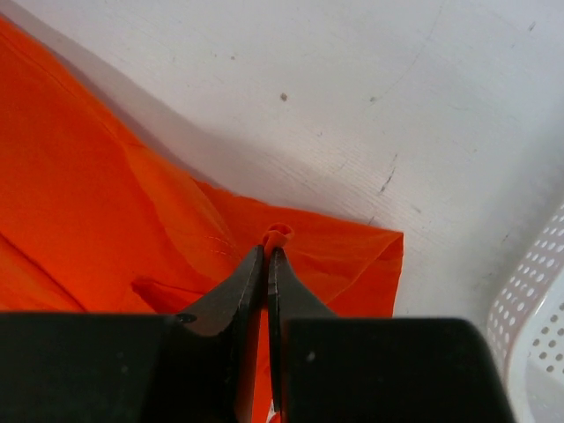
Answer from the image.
[INFO] estimated depth of pixel <367, 177>: 28.8 cm
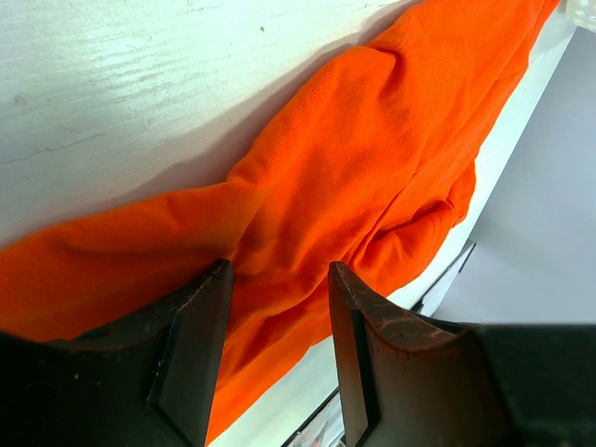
[INFO] estimated depth of pixel <312, 425>: 47.7 cm
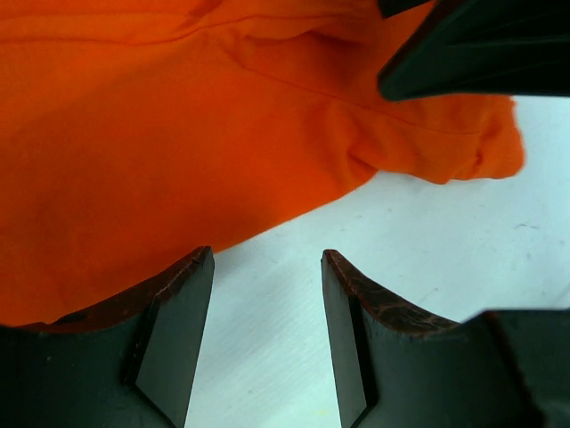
[INFO] estimated depth of pixel <531, 62>: 12.0 cm
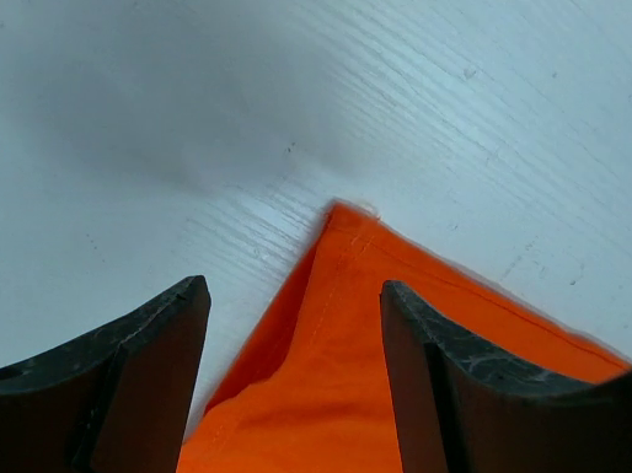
[INFO] estimated depth of pixel <251, 320>: 21.1 cm
